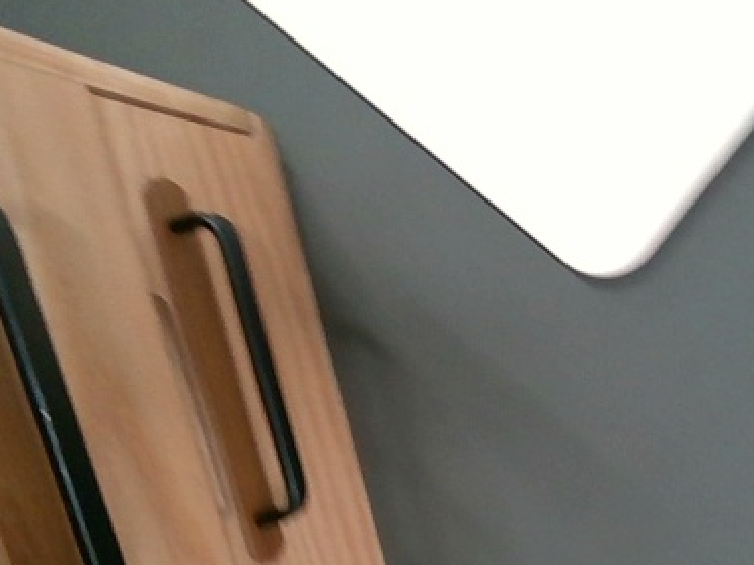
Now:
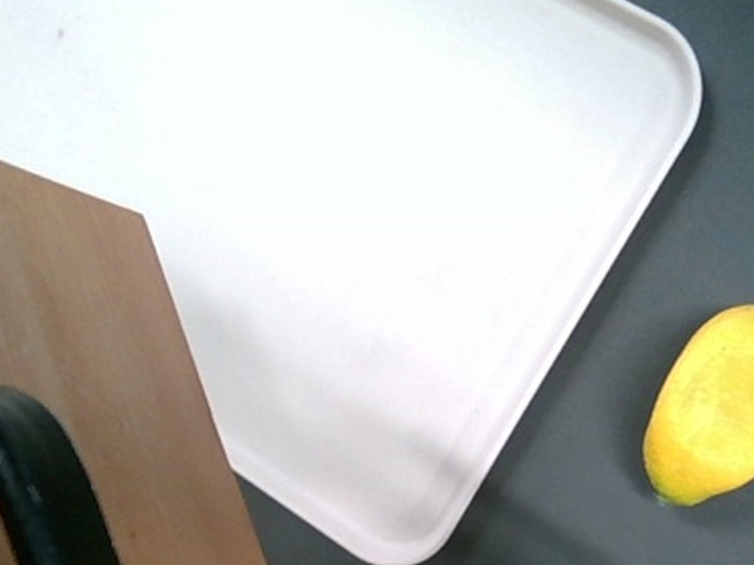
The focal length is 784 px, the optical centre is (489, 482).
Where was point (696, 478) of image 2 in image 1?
out of view
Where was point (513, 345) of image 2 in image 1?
[729, 92]
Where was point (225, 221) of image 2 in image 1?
out of view
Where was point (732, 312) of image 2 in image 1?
out of view
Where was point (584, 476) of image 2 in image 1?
out of view
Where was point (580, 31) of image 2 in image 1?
out of view
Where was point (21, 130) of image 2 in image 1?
out of view
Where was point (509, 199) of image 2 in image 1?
out of view
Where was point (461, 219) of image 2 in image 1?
out of view
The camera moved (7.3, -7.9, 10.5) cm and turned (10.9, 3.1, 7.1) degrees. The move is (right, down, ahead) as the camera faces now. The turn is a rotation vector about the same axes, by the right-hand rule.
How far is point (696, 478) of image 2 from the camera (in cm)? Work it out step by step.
In image 1: out of view, so can't triangulate
Depth by eye ≈ 30.8 cm
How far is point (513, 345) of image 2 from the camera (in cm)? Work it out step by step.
In image 1: (729, 92)
Lens distortion: small
Without the rotation = (729, 92) rotated by (-10.9, -3.1, -7.1) degrees = (631, 246)
Shift in x = 631 - 513 = 118 px
Pixels from centre = 631 - 489 = 142 px
Depth = (focal length × move right - pixels from centre × move ahead) / shift = (784 × 7.3 - 142 × 10.5) / 118 = (5723.2 - 1491) / 118 = 4232.2 / 118 = 35.9 cm
